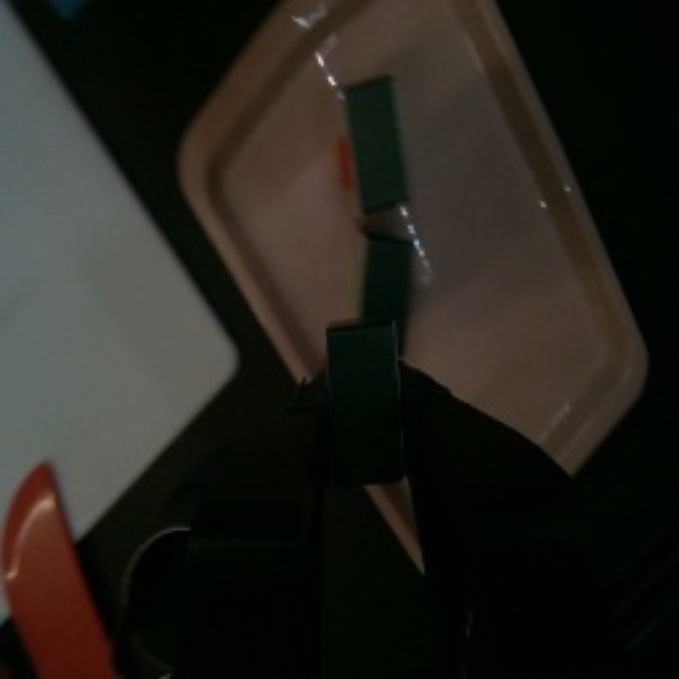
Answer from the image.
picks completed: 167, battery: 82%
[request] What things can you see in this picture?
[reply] I can see a dark gripper, dark green blocks, a shallow pinkish tray, a pale flat board and a red-orange curved object.
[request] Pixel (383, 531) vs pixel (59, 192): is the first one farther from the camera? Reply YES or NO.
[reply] YES
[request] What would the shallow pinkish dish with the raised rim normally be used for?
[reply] It would normally be used for holding or serving food or small items.
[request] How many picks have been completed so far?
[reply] 167 picks have been completed so far.
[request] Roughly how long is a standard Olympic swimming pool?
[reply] A standard Olympic swimming pool is 50 metres long.
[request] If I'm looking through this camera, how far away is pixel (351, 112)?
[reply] 152 millimeters
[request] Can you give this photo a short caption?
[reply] Gripper holding a dark green block in dim light
